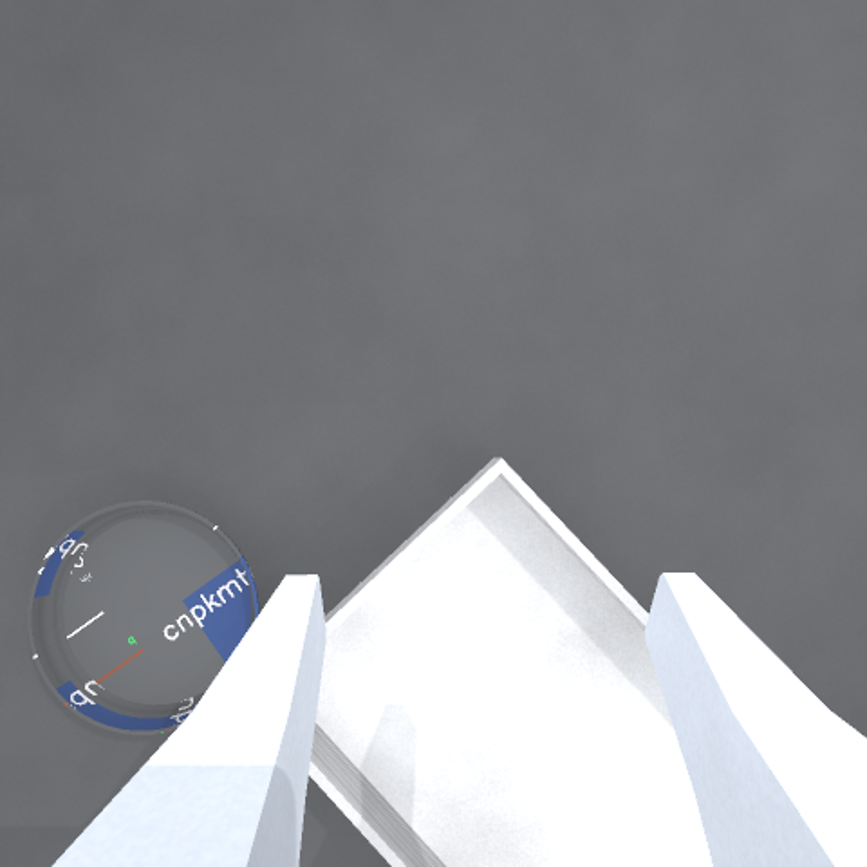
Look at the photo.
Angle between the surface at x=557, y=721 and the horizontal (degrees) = 0
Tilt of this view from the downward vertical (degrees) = 2
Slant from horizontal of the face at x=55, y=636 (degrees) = 64
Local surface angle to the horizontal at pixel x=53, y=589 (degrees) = 66
